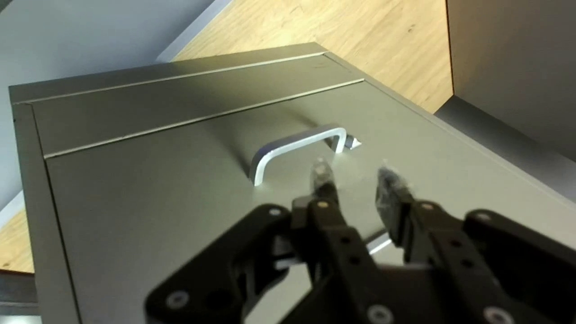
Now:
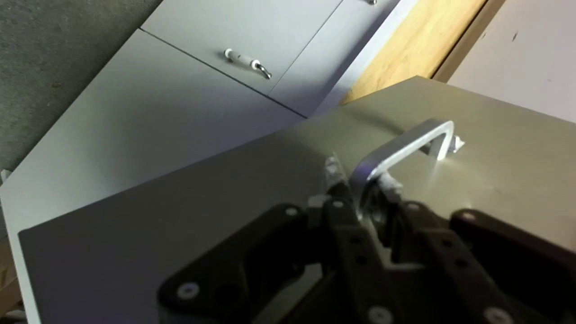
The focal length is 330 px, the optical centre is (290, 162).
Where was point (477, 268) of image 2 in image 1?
on the gripper
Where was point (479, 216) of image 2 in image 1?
on the gripper
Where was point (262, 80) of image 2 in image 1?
out of view
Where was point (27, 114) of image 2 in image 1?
out of view
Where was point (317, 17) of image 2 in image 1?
out of view
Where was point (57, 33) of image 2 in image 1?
out of view
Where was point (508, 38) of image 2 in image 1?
out of view
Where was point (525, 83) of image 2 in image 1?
out of view
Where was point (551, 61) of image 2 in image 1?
out of view
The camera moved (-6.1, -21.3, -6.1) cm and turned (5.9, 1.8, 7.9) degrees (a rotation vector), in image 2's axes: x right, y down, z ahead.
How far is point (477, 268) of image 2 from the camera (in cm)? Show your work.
Same point in image 1: it moves with the camera, so can't triangulate
Depth by eye ≈ 8.6 cm
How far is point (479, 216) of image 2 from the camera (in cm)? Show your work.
Same point in image 1: it moves with the camera, so can't triangulate
Depth by eye ≈ 11.9 cm
